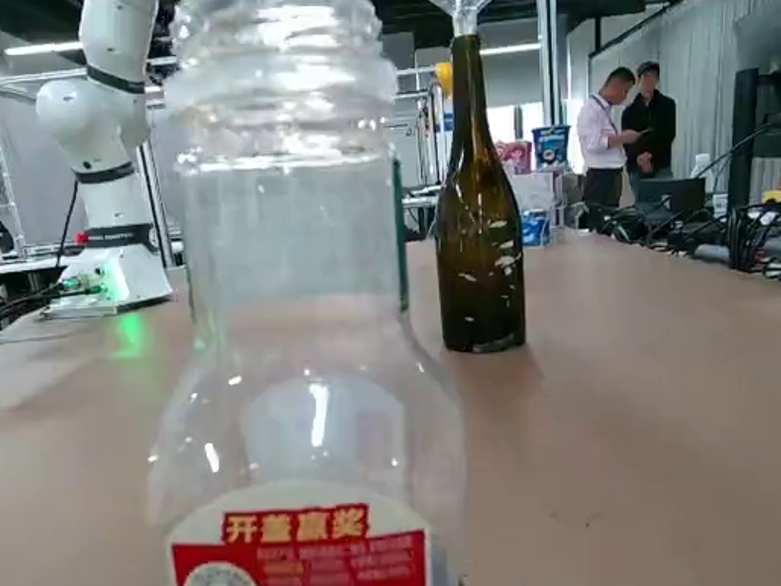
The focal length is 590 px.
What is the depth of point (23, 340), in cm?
90.3
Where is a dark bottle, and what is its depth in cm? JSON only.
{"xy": [480, 228], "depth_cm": 55.5}
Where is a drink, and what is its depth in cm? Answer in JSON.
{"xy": [307, 474], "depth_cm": 9.2}
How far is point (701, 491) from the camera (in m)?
0.305
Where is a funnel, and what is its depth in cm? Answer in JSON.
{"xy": [467, 8], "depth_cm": 53.1}
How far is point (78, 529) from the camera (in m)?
0.334
